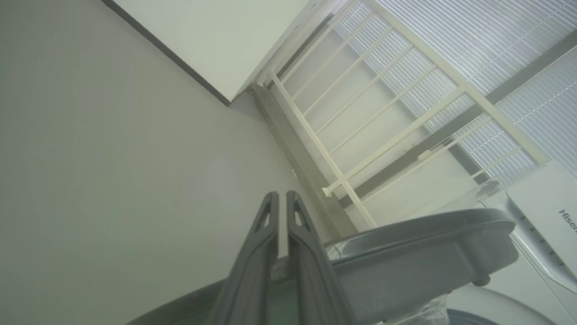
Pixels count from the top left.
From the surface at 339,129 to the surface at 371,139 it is 23 cm.
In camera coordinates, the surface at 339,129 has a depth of 142 cm.
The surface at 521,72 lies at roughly 99 cm from the camera.
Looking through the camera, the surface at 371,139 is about 128 cm away.
